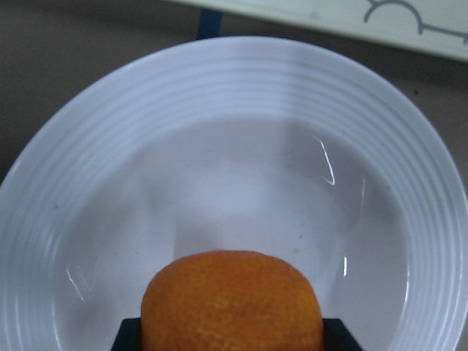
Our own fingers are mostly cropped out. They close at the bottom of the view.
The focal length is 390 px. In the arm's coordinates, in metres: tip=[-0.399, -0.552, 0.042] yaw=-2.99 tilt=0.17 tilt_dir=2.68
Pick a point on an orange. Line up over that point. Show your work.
Orange: at (233, 321)
Going straight down, the gripper lands at: (211, 292)
Gap right in the picture ≈ -0.004 m
Gap up in the picture ≈ 0.024 m (as if seen from straight overhead; perspective puts the point's pixel below the landing spot)
Picture right, in the arm's axes = (cos(yaw), sin(yaw)) = (cos(-2.99), sin(-2.99)) = (-0.989, -0.151)
Picture up, in the arm's axes = (-sin(yaw), cos(yaw)) = (0.151, -0.989)
Move = gap right × picture right + gap up × picture up = -0.004 × (-0.989, -0.151) + 0.024 × (0.151, -0.989) = (0.008, -0.023) m
New position = tip + move = (-0.399, -0.552) + (0.008, -0.023) = (-0.391, -0.575) m
Length of the move = √(0.008² + (-0.023)²) = 0.024 m
Lined up before moving (within 0.02 m)? 0.024 ≥ 0.02, so no
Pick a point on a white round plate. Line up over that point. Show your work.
White round plate: at (268, 145)
Going straight down, the gripper lands at: (211, 292)
Gap right in the picture ≈ 0.023 m
Gap up in the picture ≈ 0.075 m
Picture right, in the arm's axes = (cos(yaw), sin(yaw)) = (cos(-2.99), sin(-2.99)) = (-0.989, -0.151)
Picture up, in the arm's axes = (-sin(yaw), cos(yaw)) = (0.151, -0.989)
Move = gap right × picture right + gap up × picture up = 0.023 × (-0.989, -0.151) + 0.075 × (0.151, -0.989) = (-0.011, -0.078) m
New position = tip + move = (-0.399, -0.552) + (-0.011, -0.078) = (-0.410, -0.630) m
Length of the move = √((-0.011)² + (-0.078)²) = 0.079 m
Lined up before moving (within 0.02 m)? 0.079 ≥ 0.02, so no
